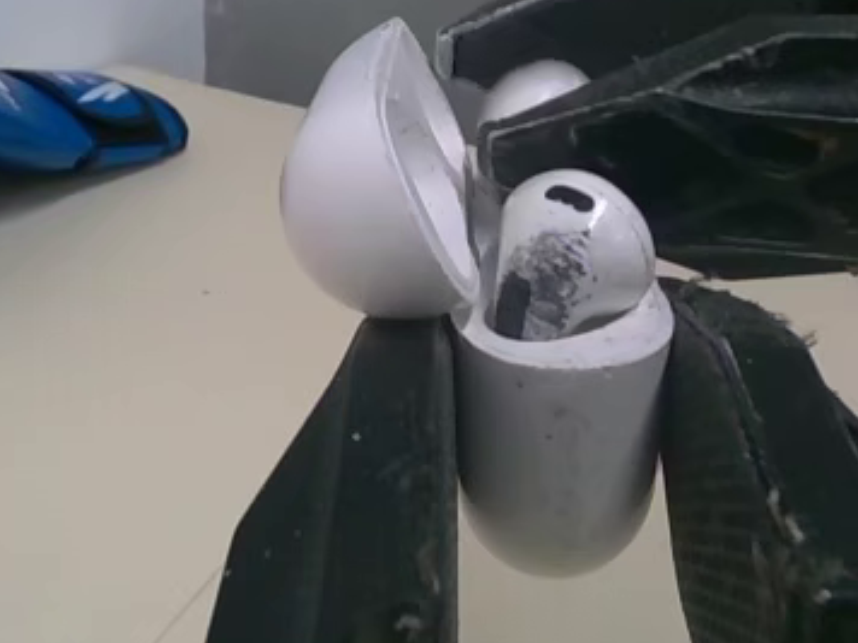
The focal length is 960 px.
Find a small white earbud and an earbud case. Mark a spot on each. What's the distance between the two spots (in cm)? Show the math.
Small white earbud: pixel (577, 244), depth ~ 8.0 cm
Earbud case: pixel (384, 203), depth ~ 7.7 cm
Gap across the image ~ 1.6 cm
Depth gap = 8.0 - 7.7 = 0.3 cm
Distance = sqrt(gap across the image**2 + depth gap**2) = sqrt(1.6**2 + 0.3**2) = 1.6 cm
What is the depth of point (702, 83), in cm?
8.8
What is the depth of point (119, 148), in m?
0.54
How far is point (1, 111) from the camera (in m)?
0.45
